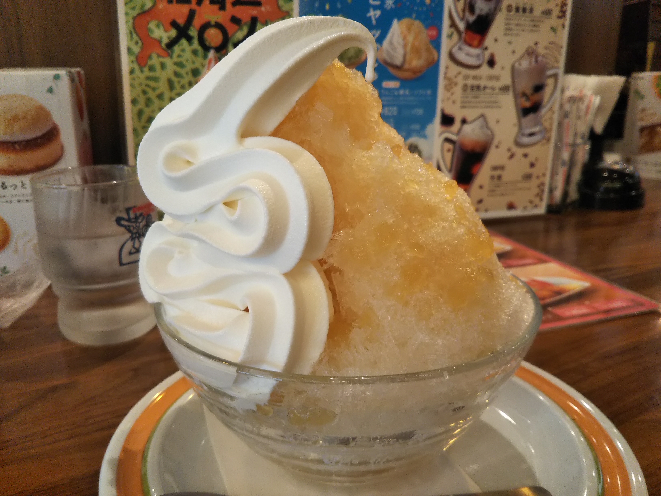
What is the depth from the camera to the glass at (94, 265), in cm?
35.4
